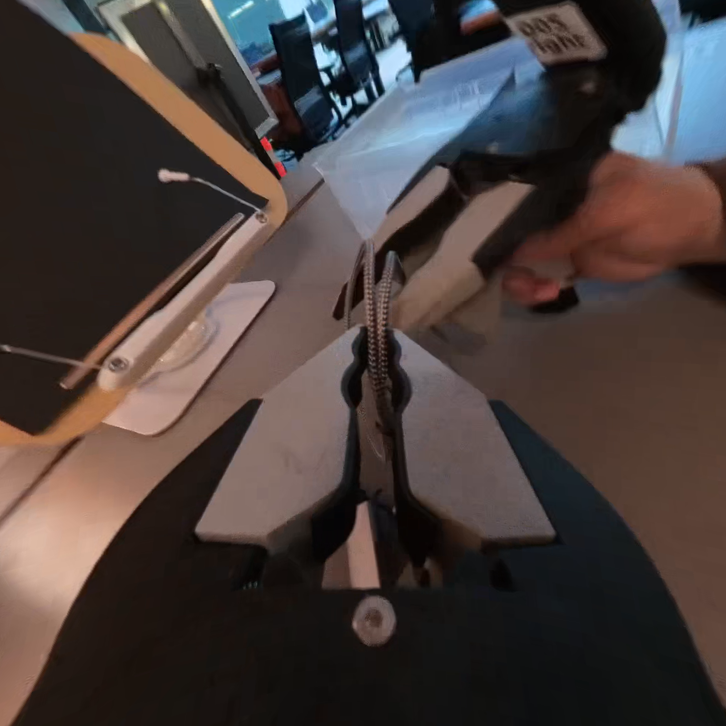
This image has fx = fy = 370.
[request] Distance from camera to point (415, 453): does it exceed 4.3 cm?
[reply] Yes
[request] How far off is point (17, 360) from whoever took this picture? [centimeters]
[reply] The camera is separated from point (17, 360) by 25.9 cm.
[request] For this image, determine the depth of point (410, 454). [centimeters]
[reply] The distance between the lens and point (410, 454) is 7.9 cm.
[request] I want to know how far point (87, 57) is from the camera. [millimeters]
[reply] In camera coordinates, point (87, 57) has a depth of 347 mm.
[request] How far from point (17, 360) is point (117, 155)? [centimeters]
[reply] The distance from point (117, 155) to point (17, 360) is 19.5 cm.
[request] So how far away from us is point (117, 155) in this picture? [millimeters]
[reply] From the lens, point (117, 155) is about 332 mm away.
